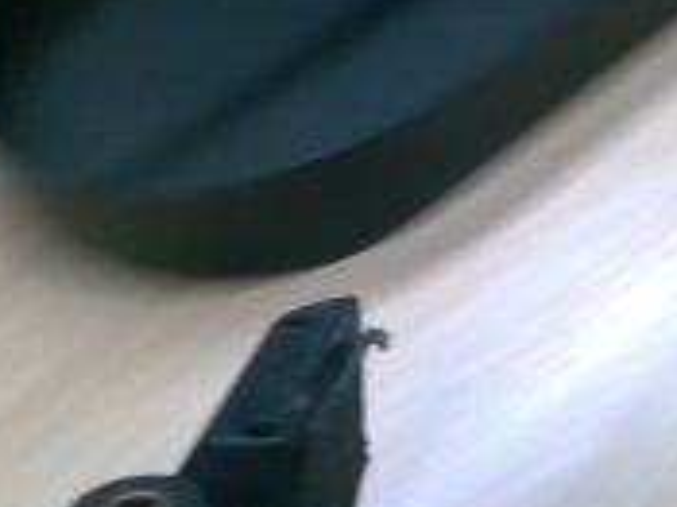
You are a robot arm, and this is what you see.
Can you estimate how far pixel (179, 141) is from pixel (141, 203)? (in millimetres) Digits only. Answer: 48
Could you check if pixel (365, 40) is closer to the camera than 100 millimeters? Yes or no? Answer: No.
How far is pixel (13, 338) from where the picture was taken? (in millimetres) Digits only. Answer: 197
